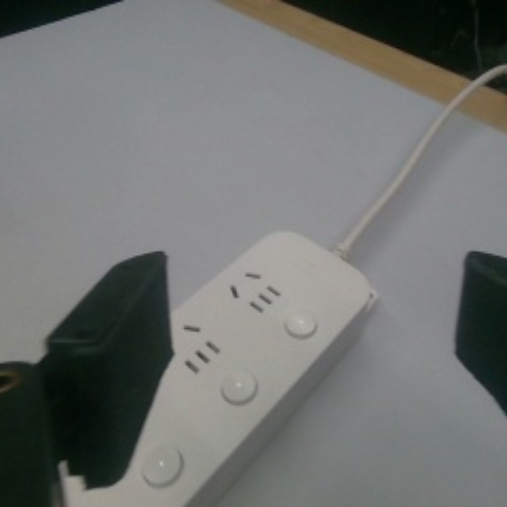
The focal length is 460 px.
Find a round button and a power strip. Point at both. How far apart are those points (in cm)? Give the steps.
Round button: at (163, 465), depth: about 17.1 cm
Power strip: at (265, 326), depth: about 21.2 cm
Offset across the image: about 6.0 cm
Depth offset = 21.2 - 17.1 = 4.1 cm
Total distance = sqrt(offset across the image^2 + depth offset^2) = sqrt(6.0^2 + 4.1^2) = 7.3 cm
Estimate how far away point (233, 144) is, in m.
0.35
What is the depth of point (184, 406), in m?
0.19
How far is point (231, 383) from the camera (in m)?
0.19
